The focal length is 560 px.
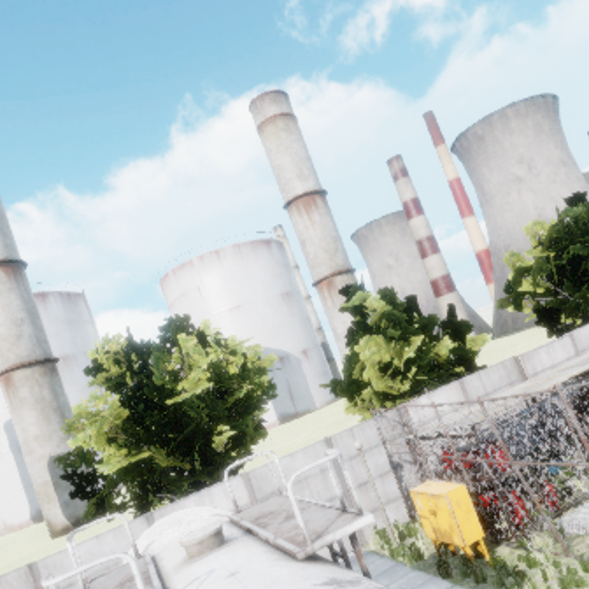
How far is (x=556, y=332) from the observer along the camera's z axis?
26.9 metres

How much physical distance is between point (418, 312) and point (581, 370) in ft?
28.7

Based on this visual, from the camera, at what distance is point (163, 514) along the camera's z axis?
650 inches

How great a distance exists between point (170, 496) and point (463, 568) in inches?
464

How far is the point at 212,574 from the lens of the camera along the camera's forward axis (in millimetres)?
6136

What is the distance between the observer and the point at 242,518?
889cm

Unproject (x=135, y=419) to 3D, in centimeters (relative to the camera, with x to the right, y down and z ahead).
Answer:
(-536, 442, 1988)

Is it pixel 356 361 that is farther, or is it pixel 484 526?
pixel 356 361

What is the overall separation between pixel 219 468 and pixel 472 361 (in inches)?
406

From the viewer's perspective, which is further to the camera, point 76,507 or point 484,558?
point 76,507

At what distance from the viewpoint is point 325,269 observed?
70.5 meters

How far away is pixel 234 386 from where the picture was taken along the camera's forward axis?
21.9 meters

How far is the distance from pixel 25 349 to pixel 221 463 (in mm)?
45976

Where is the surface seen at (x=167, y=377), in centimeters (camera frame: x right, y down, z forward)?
(-454, 315, 2109)

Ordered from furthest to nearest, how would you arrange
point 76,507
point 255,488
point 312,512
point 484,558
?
point 76,507, point 255,488, point 484,558, point 312,512

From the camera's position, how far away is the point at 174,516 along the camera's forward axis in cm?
1143

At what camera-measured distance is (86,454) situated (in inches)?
862

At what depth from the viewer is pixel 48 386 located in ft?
194

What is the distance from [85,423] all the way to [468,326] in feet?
50.6

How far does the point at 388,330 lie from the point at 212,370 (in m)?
7.04

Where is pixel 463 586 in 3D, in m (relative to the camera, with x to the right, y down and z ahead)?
(3.93, 6.79, 12.25)

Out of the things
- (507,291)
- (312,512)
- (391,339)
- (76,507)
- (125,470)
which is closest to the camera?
(312,512)
